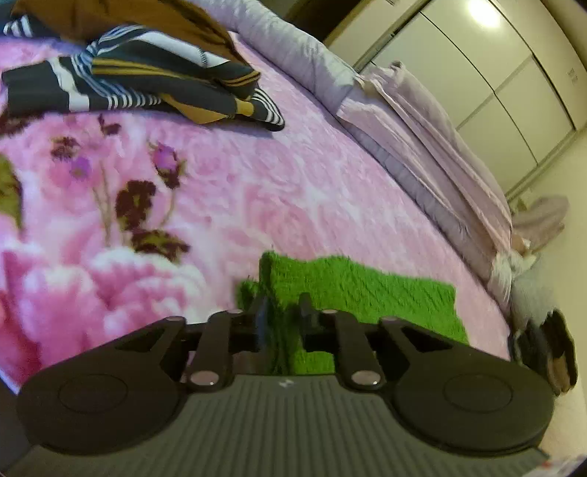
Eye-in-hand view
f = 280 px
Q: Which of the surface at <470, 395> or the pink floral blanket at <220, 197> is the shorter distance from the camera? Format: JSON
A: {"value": "surface at <470, 395>"}
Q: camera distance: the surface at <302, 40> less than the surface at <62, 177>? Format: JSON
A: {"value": false}
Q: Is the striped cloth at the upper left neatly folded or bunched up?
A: It is loosely bunched up.
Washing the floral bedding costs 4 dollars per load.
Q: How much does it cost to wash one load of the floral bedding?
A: 4 dollars
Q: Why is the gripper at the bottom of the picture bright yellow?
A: It isn't yellow; the gripper is black.
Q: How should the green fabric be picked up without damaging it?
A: Pinch a raised fold gently
